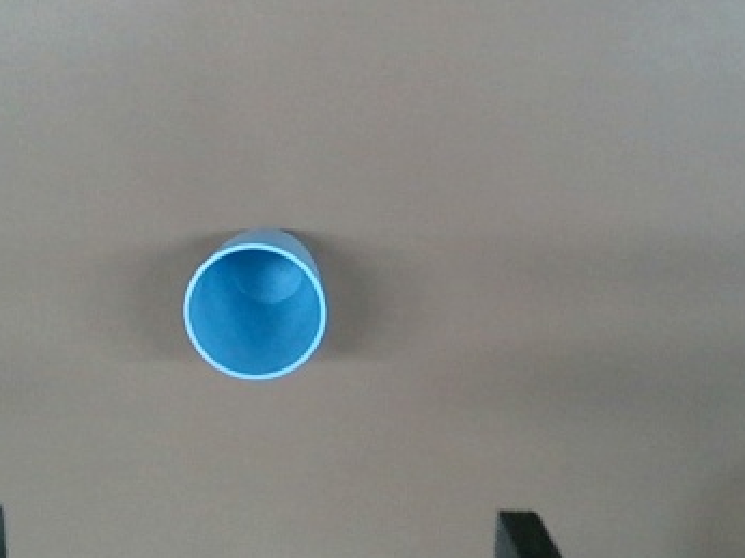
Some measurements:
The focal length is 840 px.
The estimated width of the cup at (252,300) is 3.5in.
